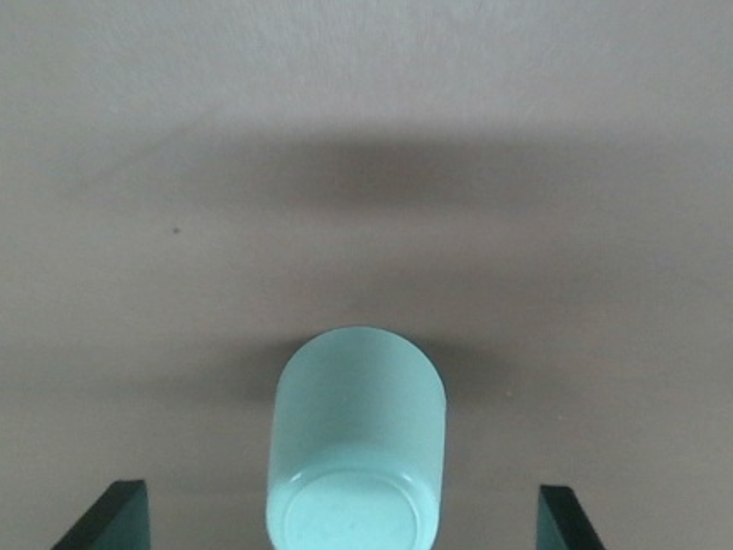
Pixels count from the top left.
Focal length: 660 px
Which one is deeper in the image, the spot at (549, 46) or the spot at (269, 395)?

spot at (269, 395)

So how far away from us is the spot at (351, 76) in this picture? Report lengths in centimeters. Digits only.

25.1

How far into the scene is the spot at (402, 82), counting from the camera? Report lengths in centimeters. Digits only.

25.2

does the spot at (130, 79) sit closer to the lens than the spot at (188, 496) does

Yes.

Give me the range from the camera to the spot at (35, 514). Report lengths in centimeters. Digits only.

31.2

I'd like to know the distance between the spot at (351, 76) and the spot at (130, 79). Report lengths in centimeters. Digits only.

8.4

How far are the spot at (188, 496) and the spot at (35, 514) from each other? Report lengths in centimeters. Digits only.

7.3

